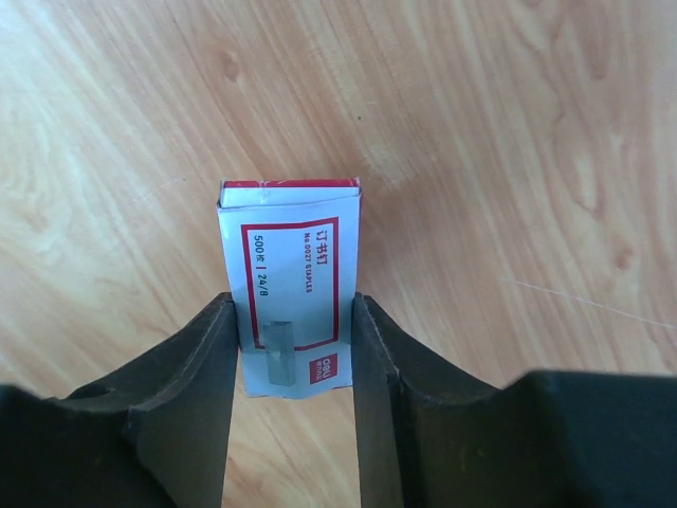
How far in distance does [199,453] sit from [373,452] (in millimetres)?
34

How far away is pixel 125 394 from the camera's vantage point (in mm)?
67

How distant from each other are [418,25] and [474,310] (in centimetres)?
11.9

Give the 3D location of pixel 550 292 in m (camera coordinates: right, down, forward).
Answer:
(0.093, 0.017, 0.210)

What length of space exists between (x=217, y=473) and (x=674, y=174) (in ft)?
0.68

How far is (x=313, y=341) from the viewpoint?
138mm

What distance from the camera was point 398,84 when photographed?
16.1 cm

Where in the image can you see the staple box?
(288, 249)

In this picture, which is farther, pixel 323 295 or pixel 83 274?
pixel 83 274

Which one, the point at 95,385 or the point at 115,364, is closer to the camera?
the point at 95,385

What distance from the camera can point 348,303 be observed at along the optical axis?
13.7cm

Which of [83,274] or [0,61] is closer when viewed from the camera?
[0,61]

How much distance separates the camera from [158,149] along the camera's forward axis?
15.4 centimetres

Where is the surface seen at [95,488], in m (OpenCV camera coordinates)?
(-0.026, 0.025, 0.046)

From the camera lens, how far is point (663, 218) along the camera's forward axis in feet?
0.67

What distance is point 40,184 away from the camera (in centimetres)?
15.1

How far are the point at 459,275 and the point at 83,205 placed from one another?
0.15 meters

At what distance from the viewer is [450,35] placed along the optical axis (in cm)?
15.8
